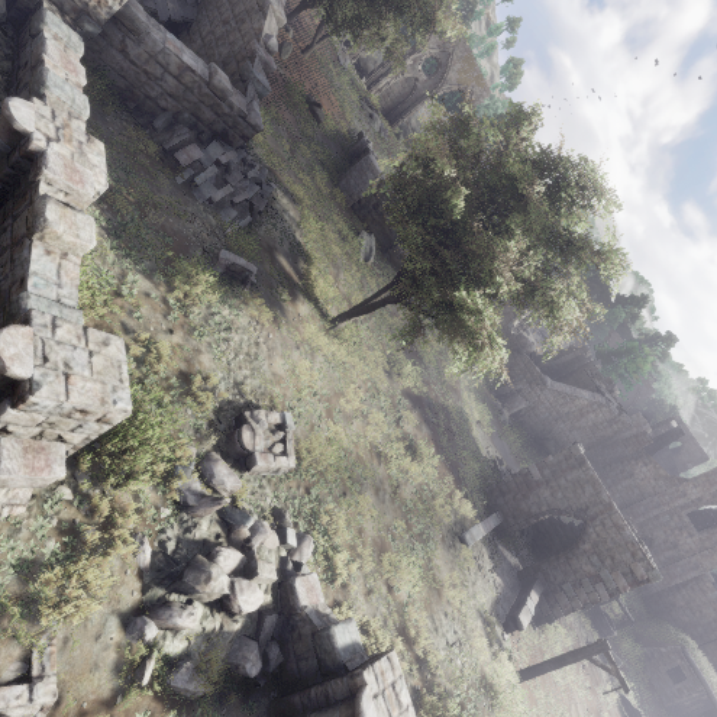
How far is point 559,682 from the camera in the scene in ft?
64.2

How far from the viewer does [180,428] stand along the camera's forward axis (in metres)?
9.44

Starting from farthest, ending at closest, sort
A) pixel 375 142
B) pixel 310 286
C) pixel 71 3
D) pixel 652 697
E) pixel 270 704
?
pixel 375 142
pixel 652 697
pixel 310 286
pixel 71 3
pixel 270 704

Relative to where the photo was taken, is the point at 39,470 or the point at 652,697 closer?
the point at 39,470

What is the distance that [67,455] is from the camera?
23.0ft

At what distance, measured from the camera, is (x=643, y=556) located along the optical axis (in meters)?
18.7

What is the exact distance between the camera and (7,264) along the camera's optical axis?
736 cm

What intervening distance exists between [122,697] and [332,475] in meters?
6.99

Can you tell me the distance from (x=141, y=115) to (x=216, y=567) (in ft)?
39.5

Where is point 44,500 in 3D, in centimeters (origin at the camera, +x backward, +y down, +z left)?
(-694, 202, 447)

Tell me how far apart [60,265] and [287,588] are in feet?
22.8

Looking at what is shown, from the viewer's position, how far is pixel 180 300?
11166mm

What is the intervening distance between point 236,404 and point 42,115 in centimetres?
653

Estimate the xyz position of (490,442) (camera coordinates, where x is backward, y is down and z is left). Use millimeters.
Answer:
(-28511, 5170, -8232)

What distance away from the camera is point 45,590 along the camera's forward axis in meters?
6.41

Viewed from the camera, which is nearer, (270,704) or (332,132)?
(270,704)

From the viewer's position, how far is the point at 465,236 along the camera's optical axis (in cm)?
1177

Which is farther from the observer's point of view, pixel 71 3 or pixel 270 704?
pixel 71 3

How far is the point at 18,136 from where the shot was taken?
25.7 ft

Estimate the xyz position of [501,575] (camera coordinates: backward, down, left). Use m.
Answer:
(-19.12, 8.93, -5.96)

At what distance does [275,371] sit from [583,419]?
31.2m

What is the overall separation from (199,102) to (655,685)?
37.7 m

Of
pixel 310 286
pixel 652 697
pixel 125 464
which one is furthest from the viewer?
pixel 652 697
